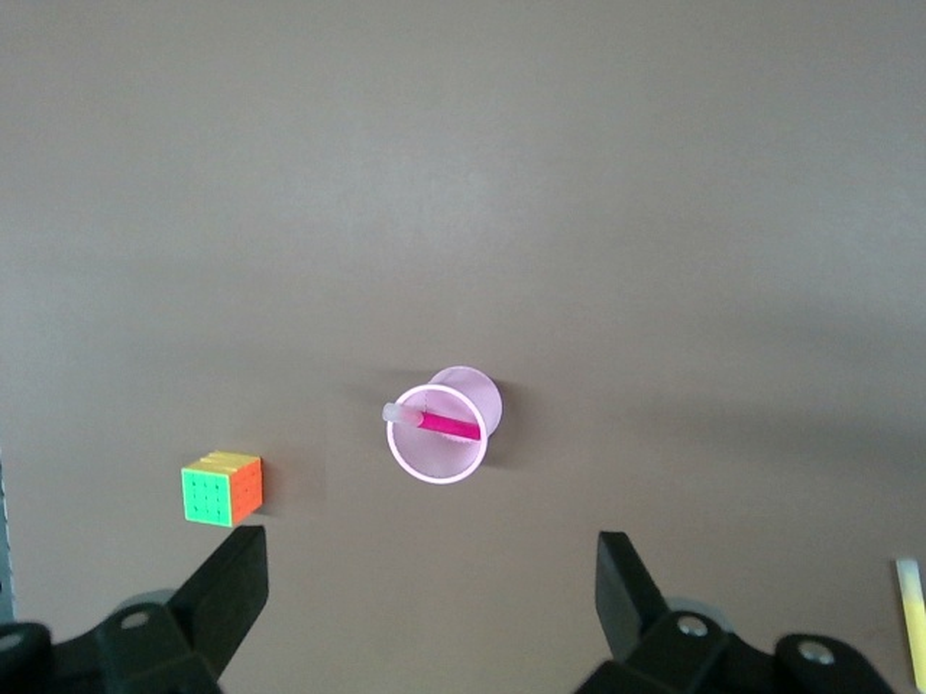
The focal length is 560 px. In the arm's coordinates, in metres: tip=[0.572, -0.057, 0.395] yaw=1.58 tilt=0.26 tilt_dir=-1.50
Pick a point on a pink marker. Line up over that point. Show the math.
Pink marker: at (394, 412)
Going straight down, the gripper lands at: (562, 374)
Offset right in the picture ≈ -0.131 m
Offset up in the picture ≈ -0.020 m
Picture right, in the arm's axes = (cos(yaw), sin(yaw)) = (cos(1.58), sin(1.58)) = (-0.009, 1.000)
Picture up, in the arm's axes = (-sin(yaw), cos(yaw)) = (-1.000, -0.009)
Move = offset right × picture right + offset up × picture up = -0.131 × (-0.009, 1.000) + (-0.020) × (-1.000, -0.009) = (0.021, -0.131) m
New position = tip + move = (0.572, -0.057) + (0.021, -0.131) = (0.593, -0.188) m
Length of the move = √(0.021² + (-0.131)²) = 0.133 m
Lined up before the move (within 0.02 m)? 0.133 ≥ 0.02, so no
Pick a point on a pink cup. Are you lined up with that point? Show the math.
Pink cup: at (465, 393)
Going straight down, the gripper lands at: (562, 374)
Offset right in the picture ≈ -0.073 m
Offset up in the picture ≈ -0.005 m
Picture right, in the arm's axes = (cos(yaw), sin(yaw)) = (cos(1.58), sin(1.58)) = (-0.009, 1.000)
Picture up, in the arm's axes = (-sin(yaw), cos(yaw)) = (-1.000, -0.009)
Move = offset right × picture right + offset up × picture up = -0.073 × (-0.009, 1.000) + (-0.005) × (-1.000, -0.009) = (0.006, -0.073) m
New position = tip + move = (0.572, -0.057) + (0.006, -0.073) = (0.578, -0.130) m
Length of the move = √(0.006² + (-0.073)²) = 0.073 m
Lined up (within 0.02 m)? 0.073 ≥ 0.02, so no
